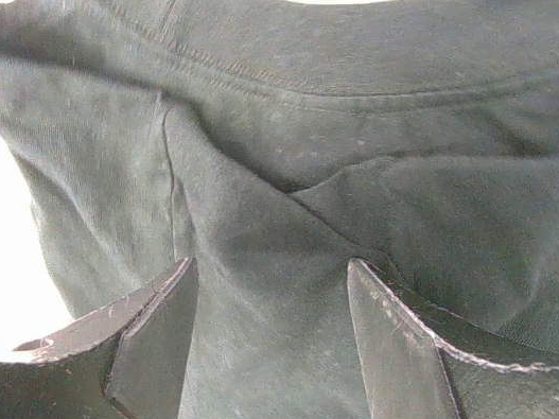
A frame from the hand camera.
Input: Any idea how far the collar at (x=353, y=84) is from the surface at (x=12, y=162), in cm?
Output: 18.3 cm
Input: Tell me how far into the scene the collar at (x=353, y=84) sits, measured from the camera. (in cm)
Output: 12.6 cm
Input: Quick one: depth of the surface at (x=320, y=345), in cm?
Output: 15.4 cm
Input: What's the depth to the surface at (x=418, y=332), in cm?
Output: 8.1 cm
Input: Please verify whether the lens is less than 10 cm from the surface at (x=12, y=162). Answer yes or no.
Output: No
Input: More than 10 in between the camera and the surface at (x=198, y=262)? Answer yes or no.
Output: No
